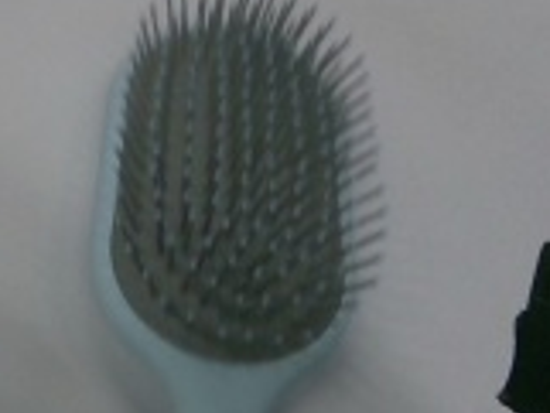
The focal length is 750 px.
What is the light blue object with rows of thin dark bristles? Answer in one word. Hairbrush
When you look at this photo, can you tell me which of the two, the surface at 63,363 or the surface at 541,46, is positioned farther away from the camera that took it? The surface at 541,46
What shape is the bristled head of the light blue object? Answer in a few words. A rounded oval
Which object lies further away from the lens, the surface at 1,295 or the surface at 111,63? The surface at 111,63
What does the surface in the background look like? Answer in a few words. Plain, pale grey surface
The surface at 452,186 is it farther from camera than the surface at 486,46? No
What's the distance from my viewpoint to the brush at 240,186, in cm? About 19.4 cm
